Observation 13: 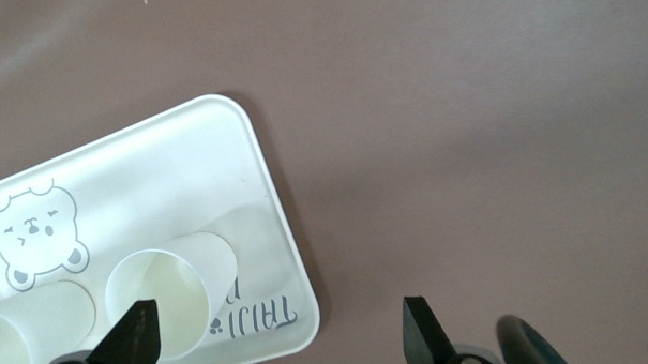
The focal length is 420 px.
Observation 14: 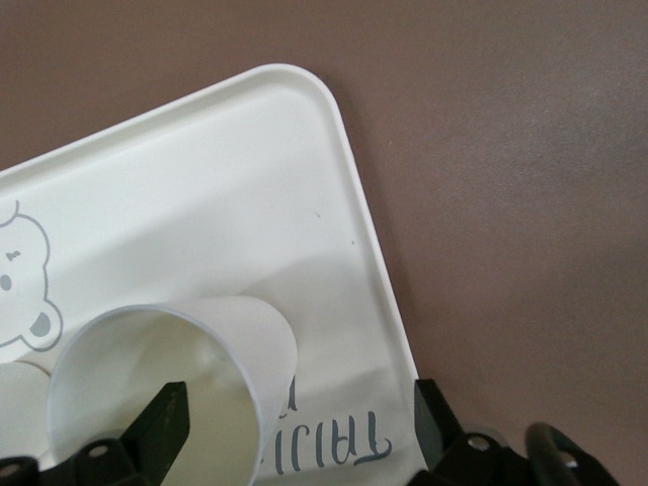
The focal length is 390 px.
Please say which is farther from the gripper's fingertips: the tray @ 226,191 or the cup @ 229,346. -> The tray.
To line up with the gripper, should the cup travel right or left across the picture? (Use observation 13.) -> Right.
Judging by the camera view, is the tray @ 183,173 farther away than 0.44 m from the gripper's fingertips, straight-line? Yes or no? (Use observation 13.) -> No.
